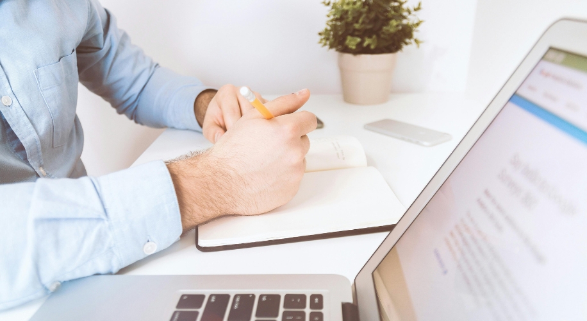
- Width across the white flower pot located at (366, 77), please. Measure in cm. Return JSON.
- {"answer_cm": 8.9}
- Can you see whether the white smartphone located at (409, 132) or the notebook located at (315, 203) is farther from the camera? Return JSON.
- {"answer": "white smartphone"}
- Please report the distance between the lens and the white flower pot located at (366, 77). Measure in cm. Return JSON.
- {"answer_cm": 77.0}
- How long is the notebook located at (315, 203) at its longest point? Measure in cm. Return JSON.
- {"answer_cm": 19.1}
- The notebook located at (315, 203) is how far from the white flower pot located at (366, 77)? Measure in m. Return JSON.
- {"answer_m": 0.392}
